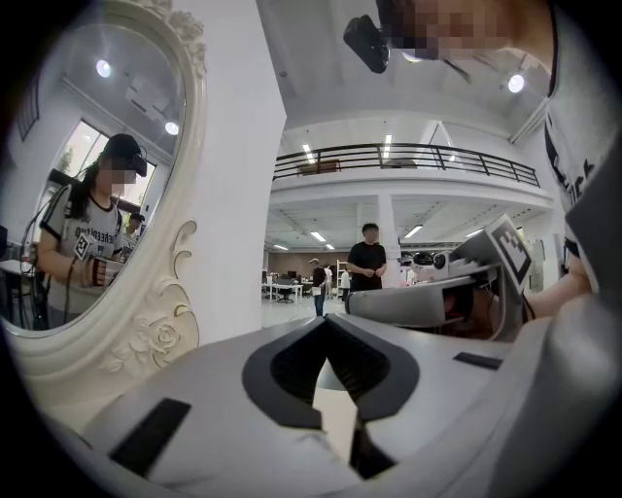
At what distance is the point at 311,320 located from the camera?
98mm

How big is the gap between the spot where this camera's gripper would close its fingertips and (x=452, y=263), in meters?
0.141

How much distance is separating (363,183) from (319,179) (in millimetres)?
743

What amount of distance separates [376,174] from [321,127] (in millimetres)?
1799

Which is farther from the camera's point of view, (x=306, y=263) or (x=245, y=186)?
(x=306, y=263)

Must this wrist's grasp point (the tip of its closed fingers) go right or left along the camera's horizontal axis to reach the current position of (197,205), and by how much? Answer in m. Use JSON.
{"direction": "left", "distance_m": 0.288}

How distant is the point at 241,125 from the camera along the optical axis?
38.5cm

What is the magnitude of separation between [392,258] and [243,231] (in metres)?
2.053

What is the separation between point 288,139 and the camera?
2.933 meters

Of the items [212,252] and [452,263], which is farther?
[212,252]

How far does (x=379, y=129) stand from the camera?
8.686 ft

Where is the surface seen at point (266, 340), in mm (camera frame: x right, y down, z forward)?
(-27, 51, 69)

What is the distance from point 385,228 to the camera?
2.093 meters

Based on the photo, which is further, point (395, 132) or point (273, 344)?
point (395, 132)

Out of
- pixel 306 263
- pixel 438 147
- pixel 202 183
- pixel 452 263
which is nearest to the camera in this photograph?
pixel 452 263

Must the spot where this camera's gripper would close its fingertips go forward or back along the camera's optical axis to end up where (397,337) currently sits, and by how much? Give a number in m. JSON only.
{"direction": "back", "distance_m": 0.044}

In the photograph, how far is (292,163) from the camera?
2.935 meters

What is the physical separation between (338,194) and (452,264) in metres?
2.355

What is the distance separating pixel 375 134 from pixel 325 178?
194.1cm

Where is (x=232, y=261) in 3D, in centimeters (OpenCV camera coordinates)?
(-25.4, 4.3, 40.6)

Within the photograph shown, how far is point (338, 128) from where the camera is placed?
8.892ft

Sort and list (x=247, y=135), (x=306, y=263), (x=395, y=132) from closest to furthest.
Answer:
(x=247, y=135) → (x=395, y=132) → (x=306, y=263)

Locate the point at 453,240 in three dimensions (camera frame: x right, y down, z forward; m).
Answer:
(4.197, -0.196, 3.533)

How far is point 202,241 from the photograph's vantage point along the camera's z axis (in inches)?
11.84

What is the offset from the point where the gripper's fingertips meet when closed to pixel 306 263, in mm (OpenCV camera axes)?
(-309, 422, 4187)

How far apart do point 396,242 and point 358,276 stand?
84.3 centimetres

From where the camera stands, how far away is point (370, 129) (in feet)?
8.740
